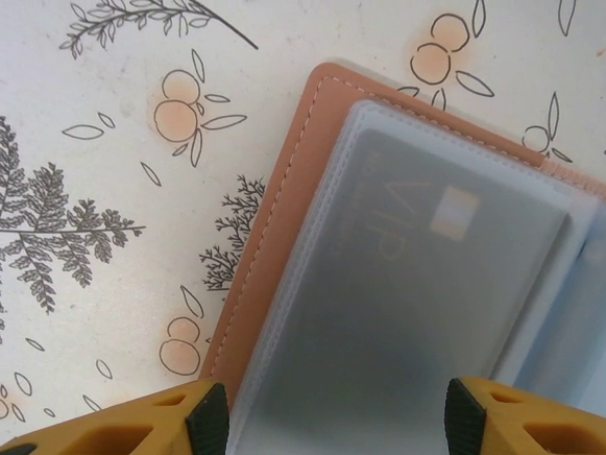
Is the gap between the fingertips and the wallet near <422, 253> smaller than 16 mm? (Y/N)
N

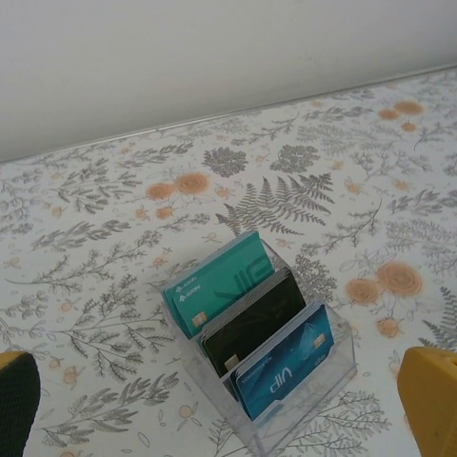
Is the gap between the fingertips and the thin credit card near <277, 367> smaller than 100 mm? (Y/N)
N

